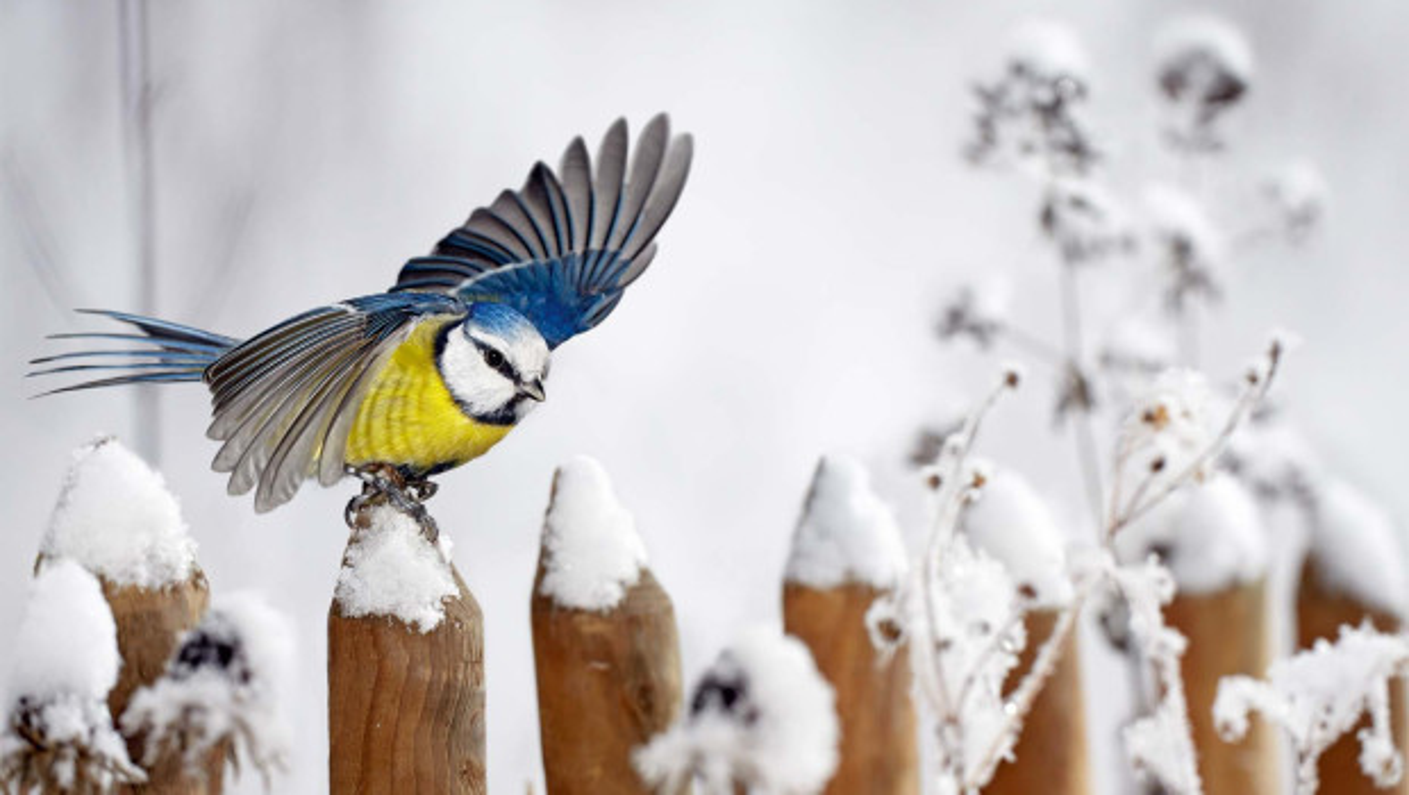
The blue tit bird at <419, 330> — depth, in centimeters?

Close to 51.1 centimeters.

